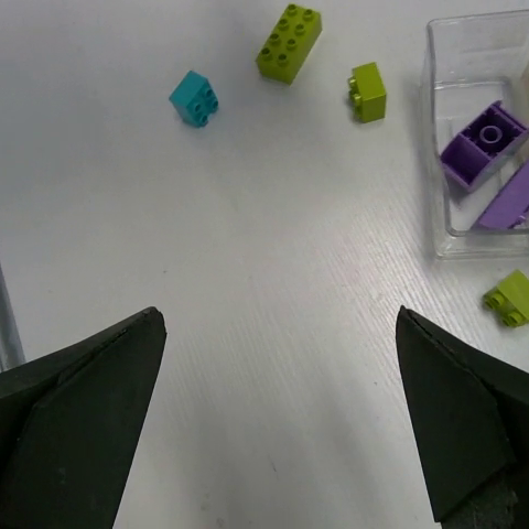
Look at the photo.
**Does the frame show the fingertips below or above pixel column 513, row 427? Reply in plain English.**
In the frame, the fingertips are above pixel column 513, row 427.

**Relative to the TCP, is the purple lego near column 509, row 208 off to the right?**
yes

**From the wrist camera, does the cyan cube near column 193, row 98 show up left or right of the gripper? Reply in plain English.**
Left!

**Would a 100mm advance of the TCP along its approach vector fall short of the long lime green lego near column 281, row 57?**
yes

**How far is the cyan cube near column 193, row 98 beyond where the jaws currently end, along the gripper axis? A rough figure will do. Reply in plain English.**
About 250mm along the axis.

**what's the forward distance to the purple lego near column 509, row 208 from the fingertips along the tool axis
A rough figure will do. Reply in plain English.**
Roughly 136mm.

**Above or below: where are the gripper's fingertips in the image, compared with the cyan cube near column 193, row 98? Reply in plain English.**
In the image, the gripper's fingertips are below the cyan cube near column 193, row 98.

